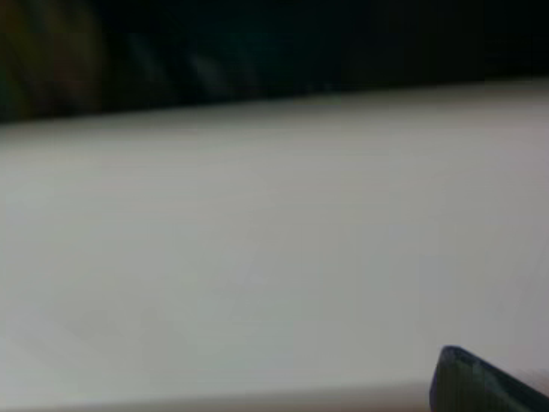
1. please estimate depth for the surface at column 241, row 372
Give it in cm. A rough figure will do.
62 cm.
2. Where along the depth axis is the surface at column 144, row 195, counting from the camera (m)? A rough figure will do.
0.55 m.
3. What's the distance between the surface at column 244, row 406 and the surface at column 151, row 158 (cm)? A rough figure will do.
34 cm.
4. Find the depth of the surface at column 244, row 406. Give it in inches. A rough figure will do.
25 in.
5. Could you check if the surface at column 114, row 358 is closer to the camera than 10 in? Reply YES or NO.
NO.
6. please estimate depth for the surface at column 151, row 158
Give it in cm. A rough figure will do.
54 cm.
